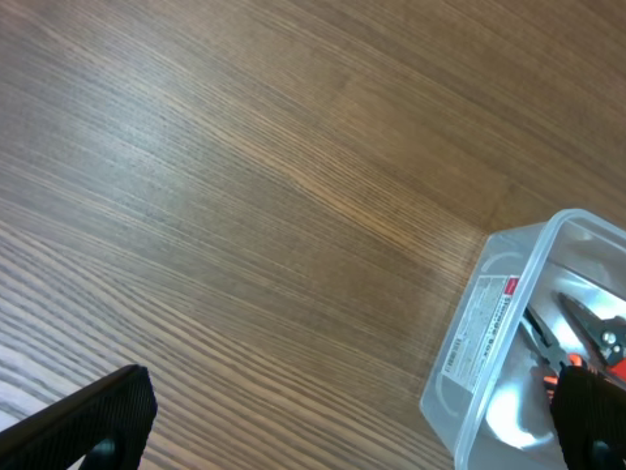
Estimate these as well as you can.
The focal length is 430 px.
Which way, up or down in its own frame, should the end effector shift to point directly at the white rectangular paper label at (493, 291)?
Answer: Move the gripper down.
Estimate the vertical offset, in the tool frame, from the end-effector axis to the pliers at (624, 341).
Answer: You'd move 171 mm down.
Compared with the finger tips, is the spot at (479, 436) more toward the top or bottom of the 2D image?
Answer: The spot at (479, 436) is closer to the bottom edge than the finger tips.
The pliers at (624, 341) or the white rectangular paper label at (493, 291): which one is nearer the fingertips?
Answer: The white rectangular paper label is closer.
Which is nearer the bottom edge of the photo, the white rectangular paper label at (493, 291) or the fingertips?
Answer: The fingertips are closer to the bottom edge than the white rectangular paper label at (493, 291).
